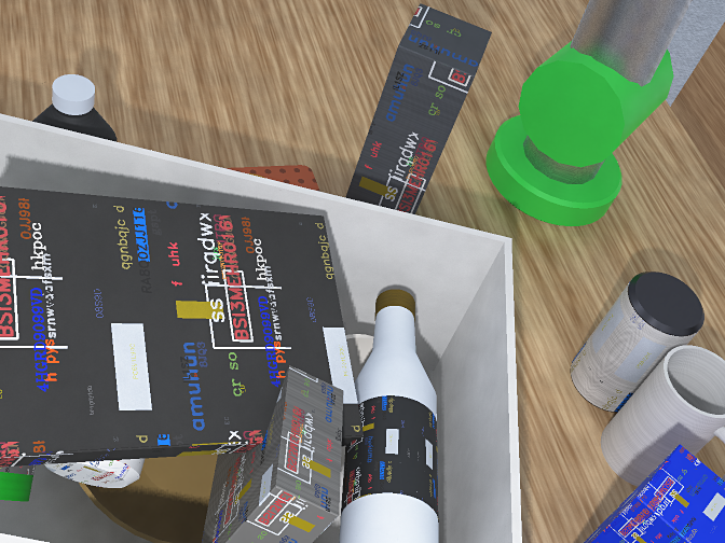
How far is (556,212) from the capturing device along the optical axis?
980 millimetres

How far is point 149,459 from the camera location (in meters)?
0.69

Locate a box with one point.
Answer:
(418, 109)

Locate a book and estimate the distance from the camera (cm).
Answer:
(145, 325), 56.2 cm

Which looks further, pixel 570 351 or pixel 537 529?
pixel 570 351

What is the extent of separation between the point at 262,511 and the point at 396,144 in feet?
1.34

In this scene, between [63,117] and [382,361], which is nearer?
[382,361]

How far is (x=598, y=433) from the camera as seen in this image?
837mm

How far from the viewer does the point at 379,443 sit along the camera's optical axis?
0.60 metres

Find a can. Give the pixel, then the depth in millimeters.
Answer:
(635,338), 784 millimeters

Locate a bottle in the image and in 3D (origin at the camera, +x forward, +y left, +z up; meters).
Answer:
(393, 437), at (0.606, -0.019, -0.104)

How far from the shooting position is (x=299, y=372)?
0.60 m

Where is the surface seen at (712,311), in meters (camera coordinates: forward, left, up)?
(0.974, -0.349, -0.040)

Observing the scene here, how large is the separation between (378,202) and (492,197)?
6.19 inches

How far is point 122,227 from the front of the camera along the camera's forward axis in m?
0.58

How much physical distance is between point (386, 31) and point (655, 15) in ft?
1.25

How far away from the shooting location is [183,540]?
635mm

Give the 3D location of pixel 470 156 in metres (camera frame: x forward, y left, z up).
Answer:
(1.035, -0.115, 0.122)

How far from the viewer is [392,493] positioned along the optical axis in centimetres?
57.6

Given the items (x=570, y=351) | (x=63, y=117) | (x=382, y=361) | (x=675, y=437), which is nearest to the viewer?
(x=382, y=361)

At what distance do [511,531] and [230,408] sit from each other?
177 mm
